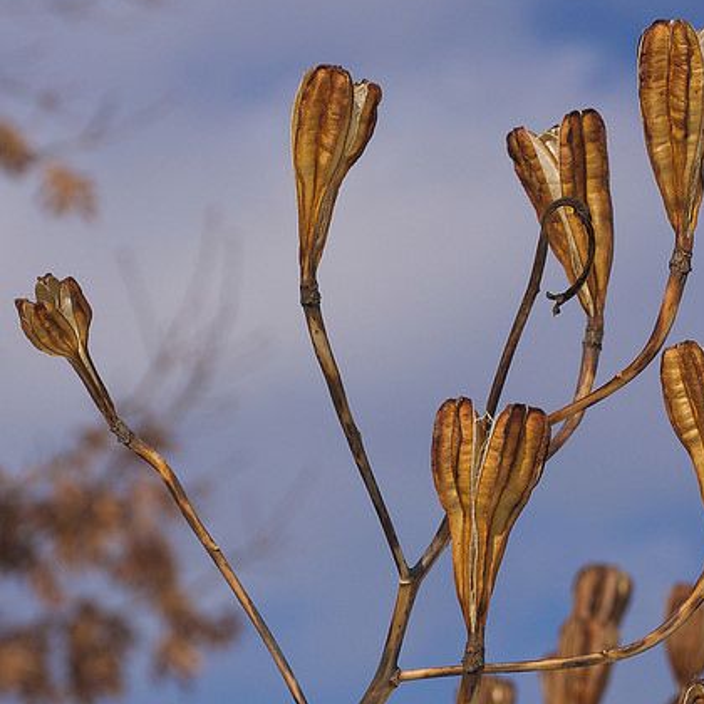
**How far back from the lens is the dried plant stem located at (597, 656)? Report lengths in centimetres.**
54.5 centimetres

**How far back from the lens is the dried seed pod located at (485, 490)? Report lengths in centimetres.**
52.5 centimetres

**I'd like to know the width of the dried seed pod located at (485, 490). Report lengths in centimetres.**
2.0 centimetres

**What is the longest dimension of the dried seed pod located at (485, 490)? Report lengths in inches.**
1.9 inches

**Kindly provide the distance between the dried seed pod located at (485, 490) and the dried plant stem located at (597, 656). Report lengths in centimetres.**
4.7 centimetres

